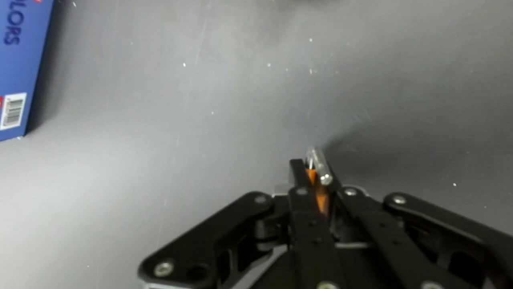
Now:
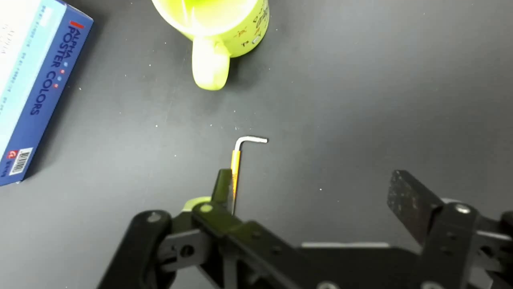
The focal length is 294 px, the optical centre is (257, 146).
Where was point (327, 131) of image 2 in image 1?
[488, 81]
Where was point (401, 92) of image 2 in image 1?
out of view
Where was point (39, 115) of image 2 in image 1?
[21, 46]
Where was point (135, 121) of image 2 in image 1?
[154, 57]
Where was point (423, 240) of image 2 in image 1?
on the gripper
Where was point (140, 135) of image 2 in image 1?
[161, 79]
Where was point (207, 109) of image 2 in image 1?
[264, 37]
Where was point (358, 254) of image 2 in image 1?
on the gripper
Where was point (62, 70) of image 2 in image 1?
out of view
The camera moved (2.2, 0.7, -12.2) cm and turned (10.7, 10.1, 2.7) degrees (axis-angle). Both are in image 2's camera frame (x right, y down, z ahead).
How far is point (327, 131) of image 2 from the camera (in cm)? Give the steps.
Same point in image 1: (488, 81)
Lens distortion: small
Without the rotation = (488, 81) rotated by (-10.7, -10.1, -2.7) degrees = (408, 133)
Parallax in x = 408 − 327 = 81 px
Pixels from centre = 408 − 257 = 151 px
Depth = (focal length × move right − pixels from centre × move ahead) ÷ parallax = (294 × 2.2 − 151 × (-12.2)) ÷ 81 = (646.8 − (-1842.2)) ÷ 81 = 2489 ÷ 81 = 30.7 cm
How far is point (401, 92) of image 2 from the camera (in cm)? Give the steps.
Same point in image 1: out of view, so can't triangulate
Estimated depth ≈ 29.8 cm
